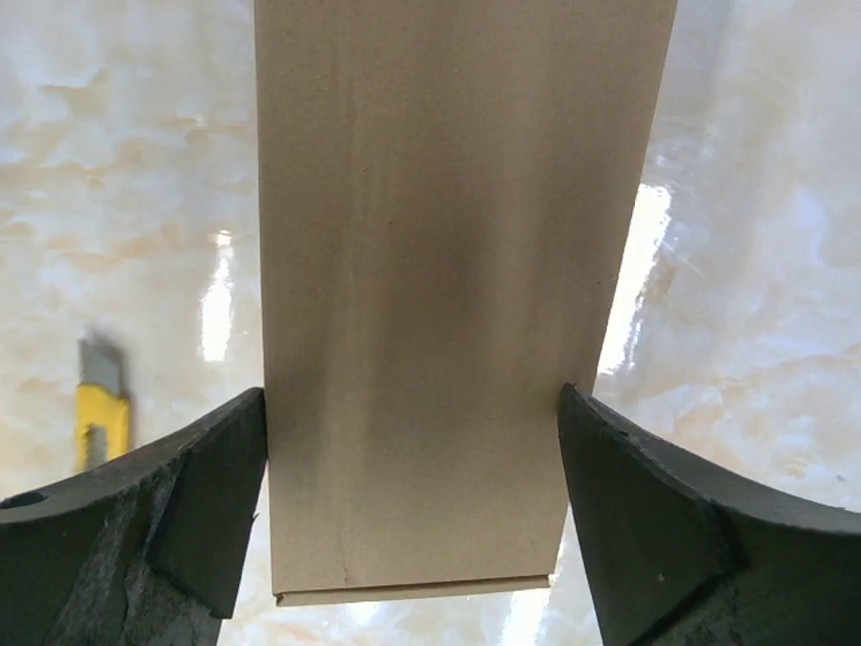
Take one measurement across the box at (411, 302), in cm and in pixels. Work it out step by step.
True size ≈ 9.0 cm
Edges: (263, 302), (610, 302)
Apparent size = 610 - 263 = 347 px
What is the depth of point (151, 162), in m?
0.19
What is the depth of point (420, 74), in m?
0.12
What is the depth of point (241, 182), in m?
0.19
